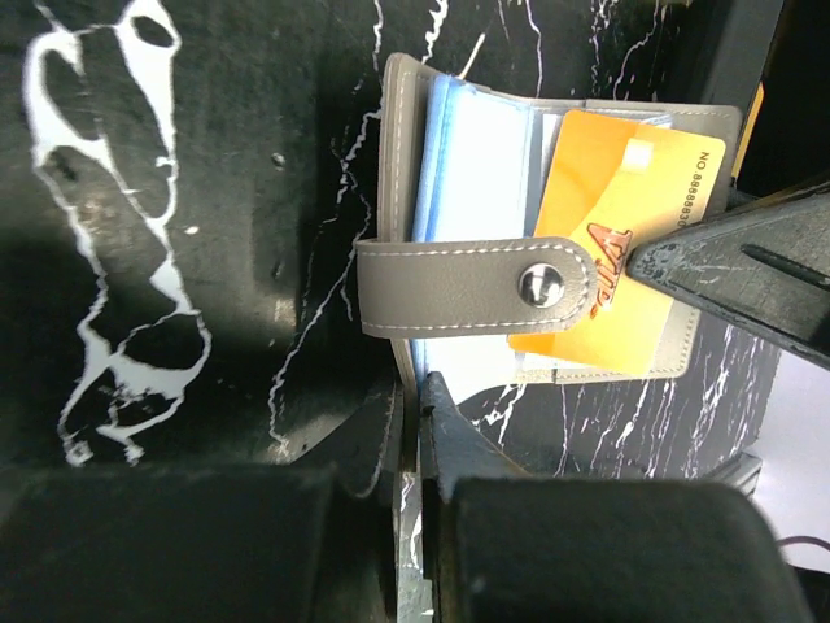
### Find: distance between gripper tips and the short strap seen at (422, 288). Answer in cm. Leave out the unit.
4.8

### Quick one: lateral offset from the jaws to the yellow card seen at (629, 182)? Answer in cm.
right: 7.2

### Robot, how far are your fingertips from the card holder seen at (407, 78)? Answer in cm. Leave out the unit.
8.1

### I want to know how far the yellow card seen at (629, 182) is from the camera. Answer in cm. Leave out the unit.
16.7

